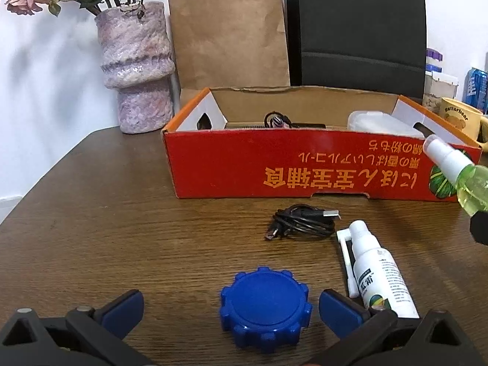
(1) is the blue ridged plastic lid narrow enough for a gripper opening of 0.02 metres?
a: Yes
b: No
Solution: b
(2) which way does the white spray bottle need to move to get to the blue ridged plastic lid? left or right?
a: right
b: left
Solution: b
